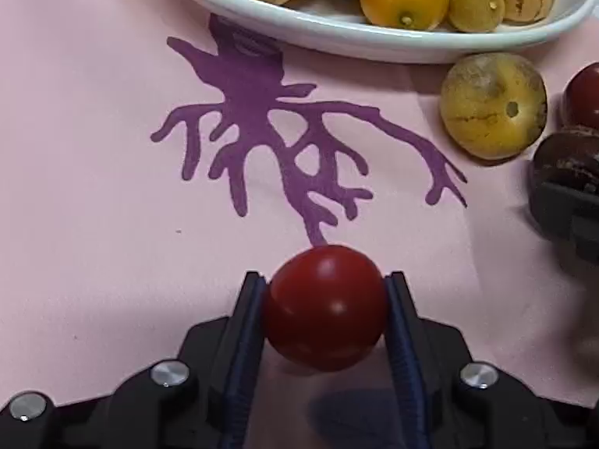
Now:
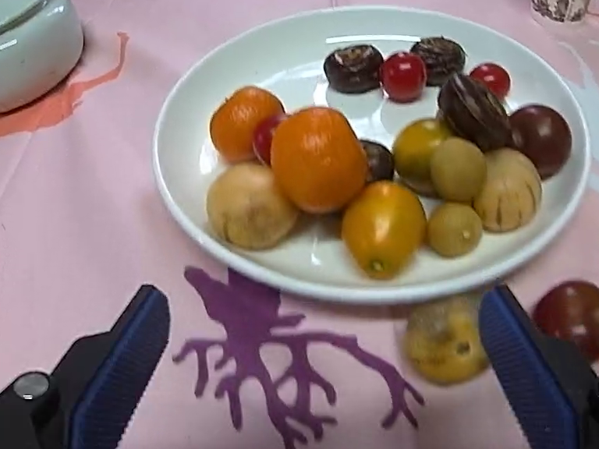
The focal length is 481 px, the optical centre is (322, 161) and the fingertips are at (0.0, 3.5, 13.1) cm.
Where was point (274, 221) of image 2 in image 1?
out of view
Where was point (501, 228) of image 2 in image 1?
[519, 18]
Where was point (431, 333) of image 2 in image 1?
[478, 85]
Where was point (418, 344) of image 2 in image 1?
[466, 97]
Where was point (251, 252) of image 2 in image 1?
[258, 1]
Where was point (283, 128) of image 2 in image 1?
out of view
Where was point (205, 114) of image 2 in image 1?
out of view
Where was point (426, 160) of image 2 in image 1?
out of view
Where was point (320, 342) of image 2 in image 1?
[337, 112]
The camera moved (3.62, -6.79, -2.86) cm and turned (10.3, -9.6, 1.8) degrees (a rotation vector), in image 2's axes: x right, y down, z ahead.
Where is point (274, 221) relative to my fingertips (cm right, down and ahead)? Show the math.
Same point in image 1: out of view, so can't triangulate
Depth by eye ≈ 21.8 cm
Right of the camera = (x - centre x) × depth / focal length = (274 - 322) × 21.8 / 481 = -2.2 cm
Down from the camera = (y - centre y) × depth / focal length = (221 - 161) × 21.8 / 481 = 2.7 cm
Offset = (right, down, depth) - fingertips = (-2.2, 2.7, 21.8) - (0.0, 3.5, 13.1) = (-2.2, -0.8, 8.7) cm
Would the fingertips close on that exact spot? no
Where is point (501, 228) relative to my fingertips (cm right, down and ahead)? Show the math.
Same point in image 1: (519, 18)
Lens distortion: too large to triangulate
Depth by eye ≈ 22.2 cm
Right of the camera ≈ 8.8 cm
Down from the camera ≈ 3.3 cm
Offset = (right, down, depth) - fingertips = (8.8, 3.3, 22.2) - (0.0, 3.5, 13.1) = (8.8, -0.2, 9.1) cm
Would the fingertips close on that exact spot? no
